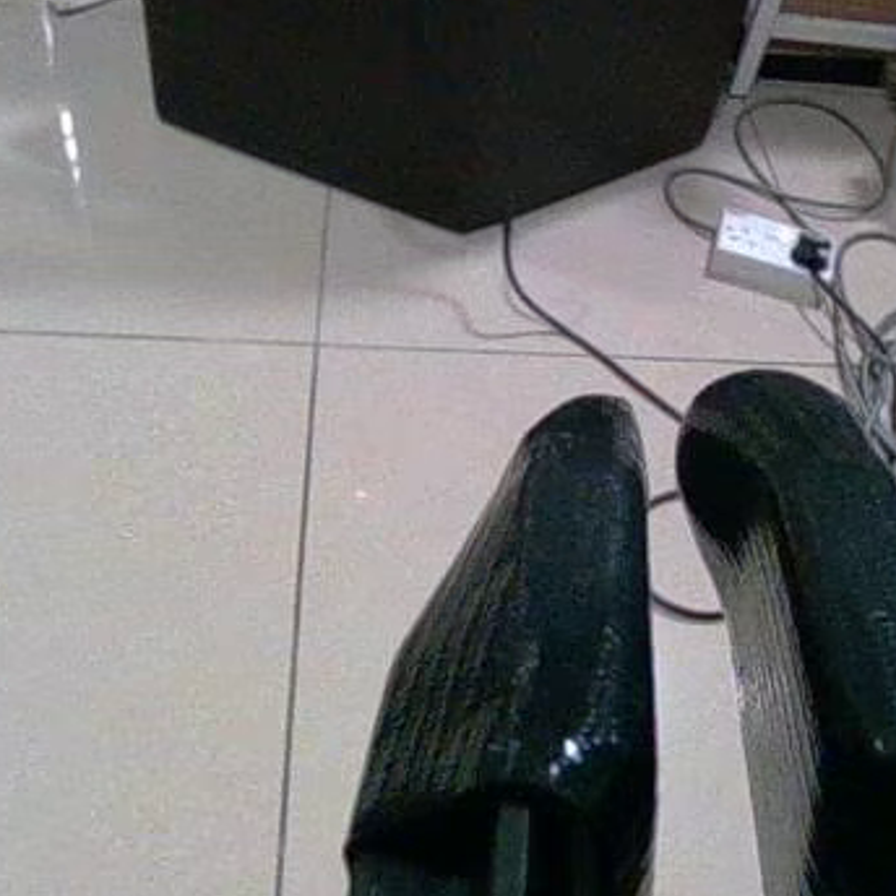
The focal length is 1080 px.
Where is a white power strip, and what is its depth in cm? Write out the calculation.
Pixel: (756, 248)
Opposite edges: (713, 239), (833, 276)
Size in the image = sqrt((833 - 713)**2 + (276 - 239)**2) = 126 px
Physical size ~ 13.9 cm
Distance from the camera = focal length * physical size / size in the image = 1080 * 13.9 / 126 = 119.1 cm
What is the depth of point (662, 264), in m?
1.193
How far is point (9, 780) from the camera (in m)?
0.707
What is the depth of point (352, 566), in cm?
86.0
